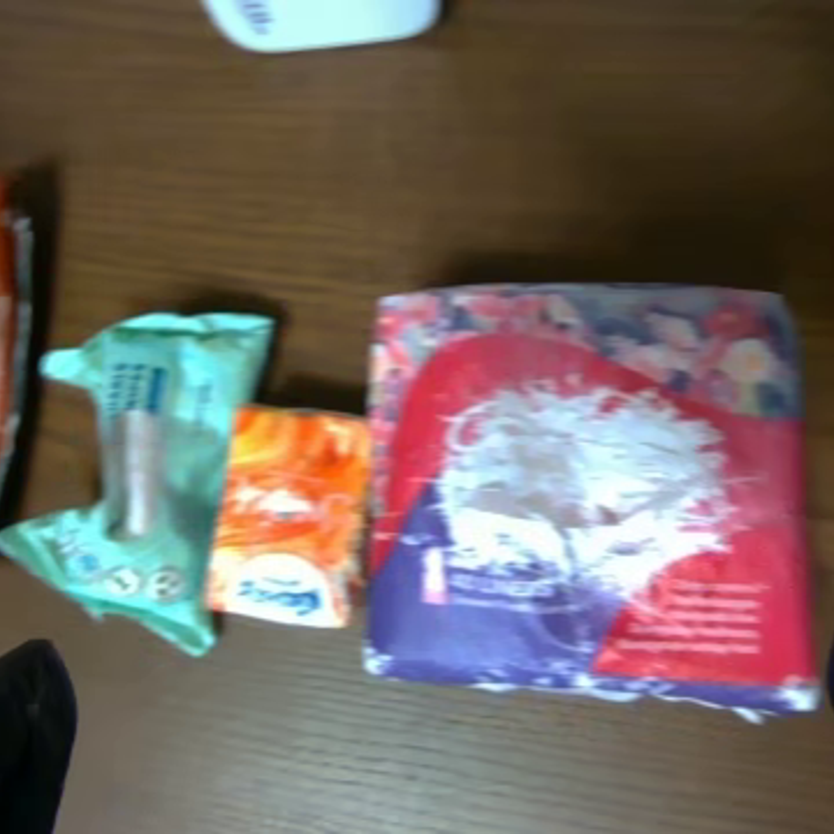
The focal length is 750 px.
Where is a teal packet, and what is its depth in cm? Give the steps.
Pixel: (165, 369)
Edges: (97, 617), (155, 312)
Size in pixels = sqrt((155 - 97)**2 + (617 - 312)**2) = 310 px
Actual size ~ 11.1 cm
Depth = focal length * actual size / size in pixels = 750 * 11.1 / 310 = 26.9 cm
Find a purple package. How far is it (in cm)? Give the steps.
Pixel: (587, 564)
Edges: (376, 496), (800, 504)
Size in pixels = sqrt((800 - 376)**2 + (504 - 496)**2) = 424 px
Actual size ~ 12.2 cm
Depth = focal length * actual size / size in pixels = 750 * 12.2 / 424 = 21.6 cm
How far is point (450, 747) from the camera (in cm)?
27.1
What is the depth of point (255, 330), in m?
0.283
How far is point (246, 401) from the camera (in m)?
0.279
